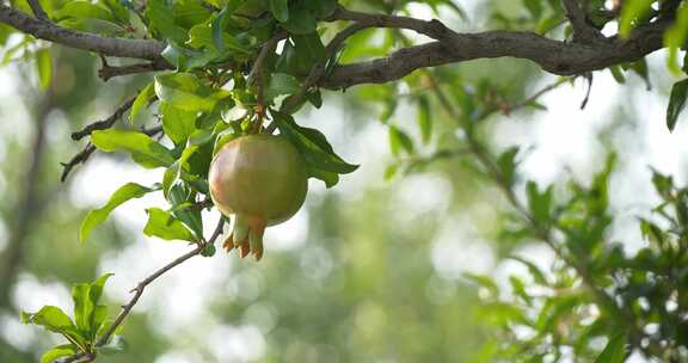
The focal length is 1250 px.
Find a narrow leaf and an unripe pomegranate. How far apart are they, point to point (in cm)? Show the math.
Narrow leaf: pixel (134, 147), depth ≈ 99.7 cm
Unripe pomegranate: pixel (257, 186), depth ≈ 89.0 cm
Difference in the image plane ≈ 11.0 cm
Depth difference = 99.7 - 89.0 = 10.7 cm
Distance = √(difference in the image plane² + depth difference²) = √(11.0² + 10.7²) = 15.3 cm
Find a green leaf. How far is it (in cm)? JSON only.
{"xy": [312, 146], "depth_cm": 95.8}
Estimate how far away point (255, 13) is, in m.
0.941
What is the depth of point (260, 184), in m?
0.889
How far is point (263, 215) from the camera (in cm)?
90.2
